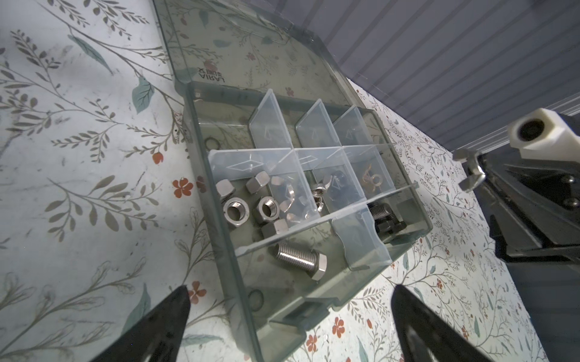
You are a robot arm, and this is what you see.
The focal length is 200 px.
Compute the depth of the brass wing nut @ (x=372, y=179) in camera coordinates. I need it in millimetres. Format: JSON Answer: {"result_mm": 282}
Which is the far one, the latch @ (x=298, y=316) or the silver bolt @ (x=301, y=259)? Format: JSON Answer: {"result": "silver bolt"}
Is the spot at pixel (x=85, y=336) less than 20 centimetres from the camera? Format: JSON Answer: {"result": true}
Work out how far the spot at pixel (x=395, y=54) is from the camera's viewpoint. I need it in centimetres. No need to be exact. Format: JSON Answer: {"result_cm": 45}
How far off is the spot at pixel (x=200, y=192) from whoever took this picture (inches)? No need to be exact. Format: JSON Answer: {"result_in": 7}
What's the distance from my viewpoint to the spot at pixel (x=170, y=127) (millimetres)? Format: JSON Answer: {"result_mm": 189}
